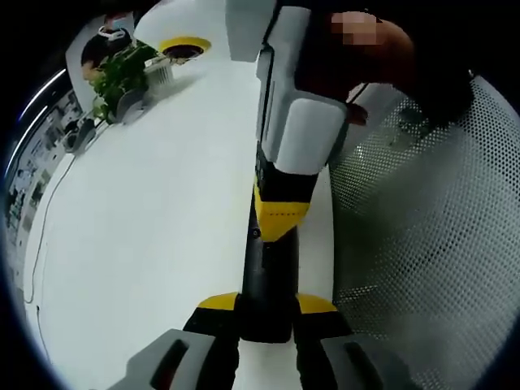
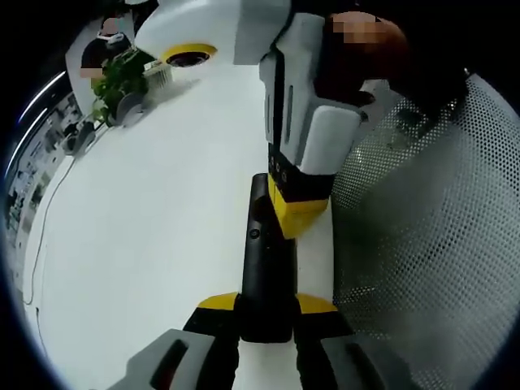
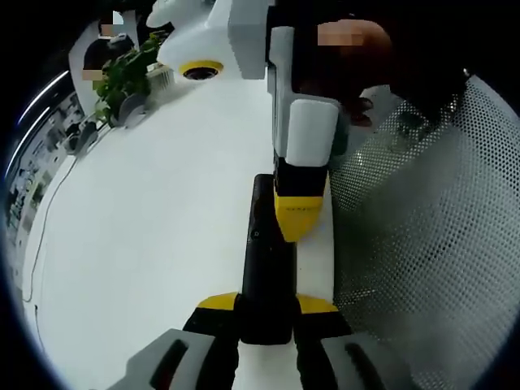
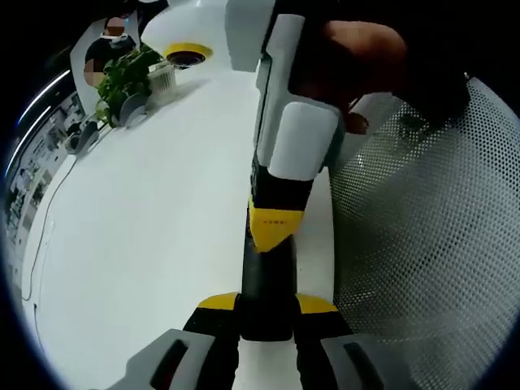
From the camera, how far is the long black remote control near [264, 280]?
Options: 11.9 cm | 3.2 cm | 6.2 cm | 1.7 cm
11.9 cm
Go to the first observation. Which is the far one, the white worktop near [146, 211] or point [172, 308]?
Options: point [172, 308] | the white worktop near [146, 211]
the white worktop near [146, 211]
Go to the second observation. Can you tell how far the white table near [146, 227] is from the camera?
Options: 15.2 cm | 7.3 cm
15.2 cm
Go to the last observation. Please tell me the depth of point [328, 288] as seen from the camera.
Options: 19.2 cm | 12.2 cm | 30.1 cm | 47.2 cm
12.2 cm
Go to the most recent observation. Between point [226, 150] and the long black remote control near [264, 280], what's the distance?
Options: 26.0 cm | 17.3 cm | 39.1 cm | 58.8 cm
17.3 cm
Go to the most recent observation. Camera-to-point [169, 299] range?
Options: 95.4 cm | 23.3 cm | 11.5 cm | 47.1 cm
11.5 cm
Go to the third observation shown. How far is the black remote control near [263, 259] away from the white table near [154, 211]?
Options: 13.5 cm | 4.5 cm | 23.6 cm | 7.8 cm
13.5 cm
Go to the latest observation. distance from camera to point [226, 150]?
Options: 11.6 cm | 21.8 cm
21.8 cm
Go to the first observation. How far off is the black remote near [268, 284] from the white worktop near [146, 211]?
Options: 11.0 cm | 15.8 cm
15.8 cm
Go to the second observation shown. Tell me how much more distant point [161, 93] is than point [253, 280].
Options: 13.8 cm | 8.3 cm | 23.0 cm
23.0 cm
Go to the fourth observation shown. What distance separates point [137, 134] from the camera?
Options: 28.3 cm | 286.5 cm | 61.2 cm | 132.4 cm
28.3 cm
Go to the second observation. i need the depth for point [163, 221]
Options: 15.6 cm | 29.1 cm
15.6 cm
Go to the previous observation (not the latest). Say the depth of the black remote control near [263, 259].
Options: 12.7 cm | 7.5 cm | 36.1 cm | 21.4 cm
12.7 cm
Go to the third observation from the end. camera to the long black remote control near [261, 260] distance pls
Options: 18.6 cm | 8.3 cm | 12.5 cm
12.5 cm
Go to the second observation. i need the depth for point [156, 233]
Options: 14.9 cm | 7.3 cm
14.9 cm
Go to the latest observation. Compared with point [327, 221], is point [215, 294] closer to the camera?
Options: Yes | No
Yes
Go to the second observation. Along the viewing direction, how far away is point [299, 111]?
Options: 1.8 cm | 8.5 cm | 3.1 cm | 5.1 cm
5.1 cm
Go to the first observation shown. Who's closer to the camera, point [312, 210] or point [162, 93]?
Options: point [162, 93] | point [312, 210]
point [312, 210]
